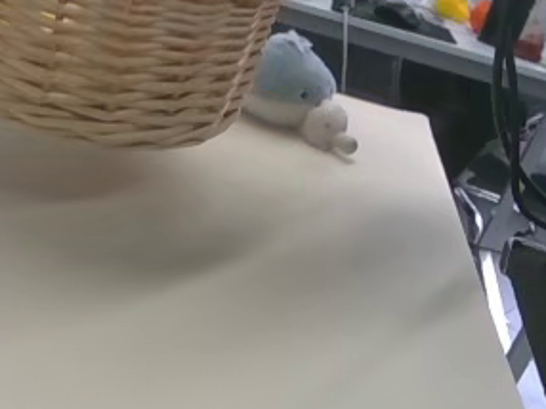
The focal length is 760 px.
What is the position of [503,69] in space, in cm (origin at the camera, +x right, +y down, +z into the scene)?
(13.7, -8.1, 47.9)

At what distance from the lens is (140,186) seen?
1.420ft

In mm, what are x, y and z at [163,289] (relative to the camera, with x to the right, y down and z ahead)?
(-52, 40, 349)

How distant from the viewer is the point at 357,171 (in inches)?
22.71

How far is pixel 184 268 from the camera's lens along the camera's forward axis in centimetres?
37.2

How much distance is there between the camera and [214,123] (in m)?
0.403

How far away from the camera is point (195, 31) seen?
0.349m

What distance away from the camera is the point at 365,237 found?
473 millimetres

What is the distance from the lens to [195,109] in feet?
1.261

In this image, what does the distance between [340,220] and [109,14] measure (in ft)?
0.709

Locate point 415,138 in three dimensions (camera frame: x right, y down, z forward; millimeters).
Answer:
(121, -57, 682)

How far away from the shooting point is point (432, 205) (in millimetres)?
556

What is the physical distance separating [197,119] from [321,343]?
0.128 metres

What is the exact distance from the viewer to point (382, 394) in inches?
13.42
